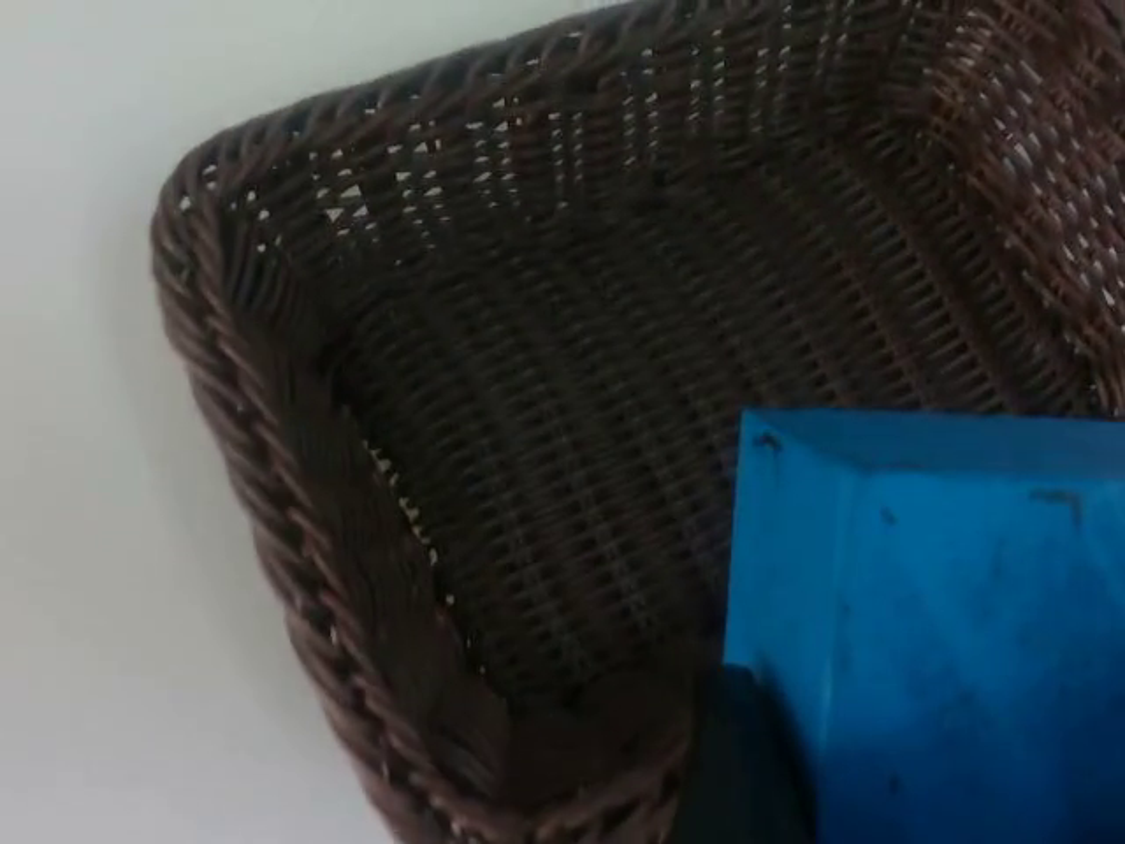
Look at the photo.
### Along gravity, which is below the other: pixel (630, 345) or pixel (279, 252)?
Pixel (630, 345)

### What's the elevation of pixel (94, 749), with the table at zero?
Around 0.0 centimeters

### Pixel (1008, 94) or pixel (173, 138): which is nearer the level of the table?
Pixel (173, 138)

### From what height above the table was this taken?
Around 31.5 centimeters

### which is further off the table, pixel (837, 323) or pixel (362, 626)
Pixel (362, 626)

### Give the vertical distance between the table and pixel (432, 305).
Around 1.5 centimeters

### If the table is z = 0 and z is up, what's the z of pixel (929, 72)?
Around 2.9 centimeters

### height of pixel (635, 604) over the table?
Around 1.9 centimeters

